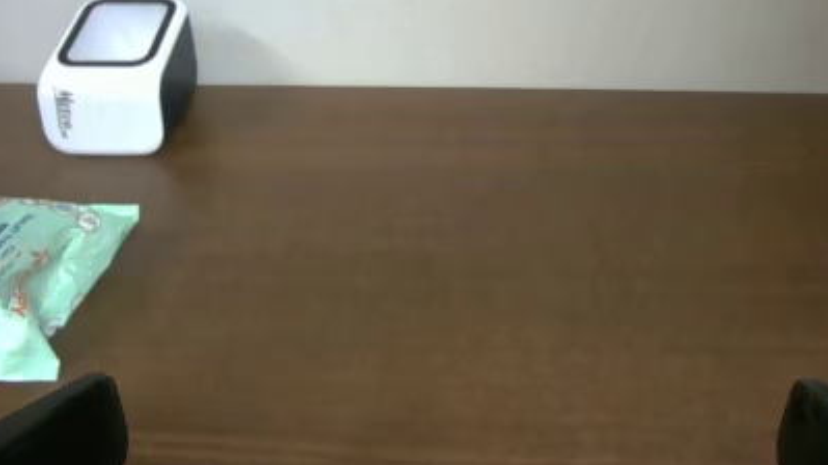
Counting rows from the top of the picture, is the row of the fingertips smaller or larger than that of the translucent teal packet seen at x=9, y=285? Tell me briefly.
The row number is larger for the fingertips.
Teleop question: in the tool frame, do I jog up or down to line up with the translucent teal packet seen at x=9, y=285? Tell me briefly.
Shift down.
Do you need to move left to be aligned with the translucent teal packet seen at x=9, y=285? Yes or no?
Yes.
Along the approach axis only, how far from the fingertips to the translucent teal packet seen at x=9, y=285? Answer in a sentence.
The gripper's remaining advance to be level with the translucent teal packet seen at x=9, y=285 is 19.0 centimeters.
